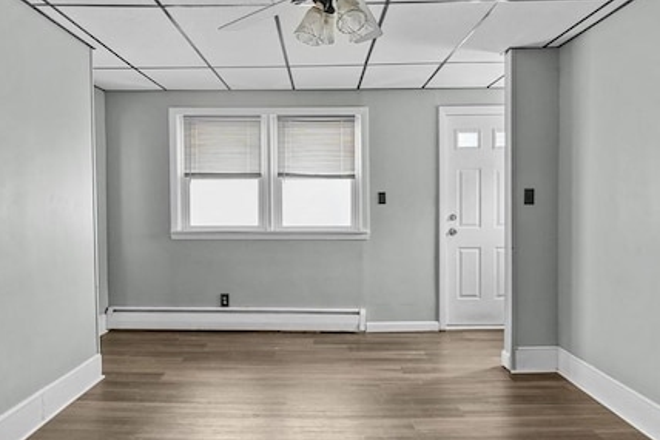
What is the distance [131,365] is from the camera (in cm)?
418

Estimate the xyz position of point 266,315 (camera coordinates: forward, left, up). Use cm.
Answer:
(527, 66, -97)

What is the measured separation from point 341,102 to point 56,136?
2.78 m

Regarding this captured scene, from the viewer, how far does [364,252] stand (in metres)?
5.28

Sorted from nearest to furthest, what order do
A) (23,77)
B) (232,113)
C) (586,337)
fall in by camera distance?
(23,77)
(586,337)
(232,113)

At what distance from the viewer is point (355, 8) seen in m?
2.19

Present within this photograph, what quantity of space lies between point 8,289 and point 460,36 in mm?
3219

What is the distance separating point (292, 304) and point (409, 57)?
8.71 ft

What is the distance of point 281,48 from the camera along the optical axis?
382 cm

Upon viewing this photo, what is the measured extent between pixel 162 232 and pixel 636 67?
427 centimetres

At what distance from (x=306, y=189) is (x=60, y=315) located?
8.77ft

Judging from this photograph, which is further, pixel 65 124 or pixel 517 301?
pixel 517 301

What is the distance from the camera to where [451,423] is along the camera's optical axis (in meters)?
3.11

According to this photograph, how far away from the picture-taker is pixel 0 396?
8.78 feet

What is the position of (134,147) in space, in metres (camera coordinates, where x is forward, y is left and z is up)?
(5.27, 2.00, 0.74)

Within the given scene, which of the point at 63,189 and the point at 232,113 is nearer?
the point at 63,189

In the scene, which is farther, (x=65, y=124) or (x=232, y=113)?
(x=232, y=113)

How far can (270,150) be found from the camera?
5267 mm

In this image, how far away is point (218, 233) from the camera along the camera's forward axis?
5.27 meters

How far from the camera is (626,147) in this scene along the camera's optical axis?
3188mm

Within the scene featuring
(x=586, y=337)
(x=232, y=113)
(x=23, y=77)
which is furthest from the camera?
(x=232, y=113)

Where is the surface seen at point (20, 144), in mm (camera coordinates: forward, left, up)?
(2877, 1746, 426)

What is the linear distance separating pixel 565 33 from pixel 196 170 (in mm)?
3525
